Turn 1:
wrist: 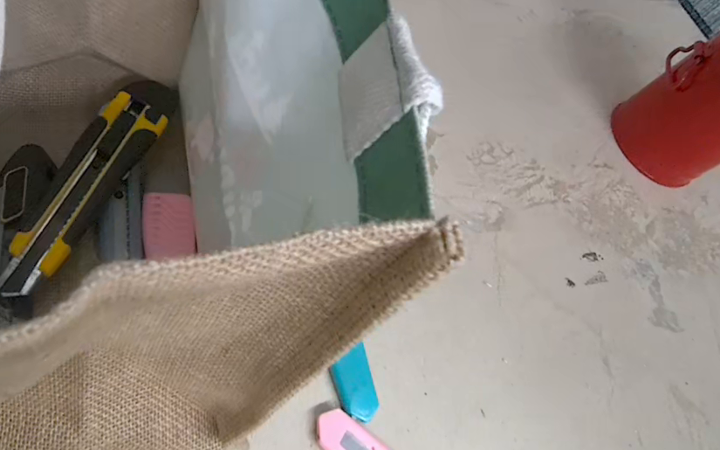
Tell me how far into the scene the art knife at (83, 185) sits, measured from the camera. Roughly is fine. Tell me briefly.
Estimated at 33 centimetres.

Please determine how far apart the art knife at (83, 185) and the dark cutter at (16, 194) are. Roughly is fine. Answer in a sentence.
It's about 4 centimetres.

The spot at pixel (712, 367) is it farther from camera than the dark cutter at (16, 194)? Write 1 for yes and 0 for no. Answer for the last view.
1

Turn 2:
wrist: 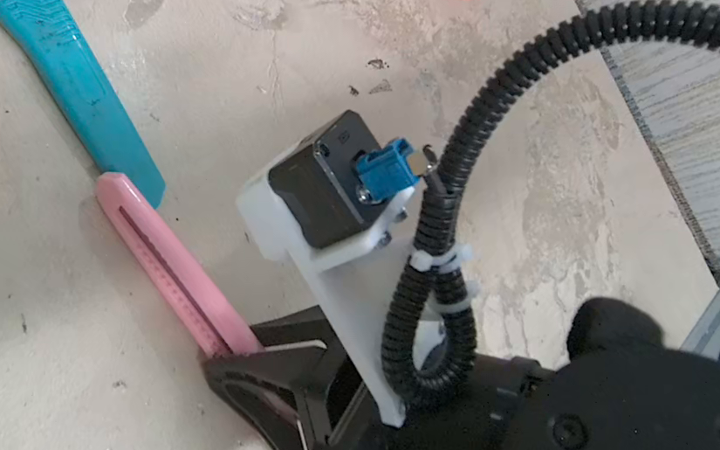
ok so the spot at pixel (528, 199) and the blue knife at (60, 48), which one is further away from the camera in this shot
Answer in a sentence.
The spot at pixel (528, 199) is further away.

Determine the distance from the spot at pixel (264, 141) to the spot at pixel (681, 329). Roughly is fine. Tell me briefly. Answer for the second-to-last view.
Around 43 centimetres.

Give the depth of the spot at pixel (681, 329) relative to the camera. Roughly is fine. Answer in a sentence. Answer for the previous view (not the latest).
That's 55 centimetres.

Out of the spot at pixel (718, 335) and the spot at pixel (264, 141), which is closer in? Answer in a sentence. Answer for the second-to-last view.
Pretty sure it's the spot at pixel (264, 141).

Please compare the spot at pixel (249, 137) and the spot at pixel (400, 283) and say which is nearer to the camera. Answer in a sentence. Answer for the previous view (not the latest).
The spot at pixel (400, 283) is nearer.

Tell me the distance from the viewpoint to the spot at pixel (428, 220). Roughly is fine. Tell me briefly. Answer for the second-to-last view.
Maybe 16 centimetres.

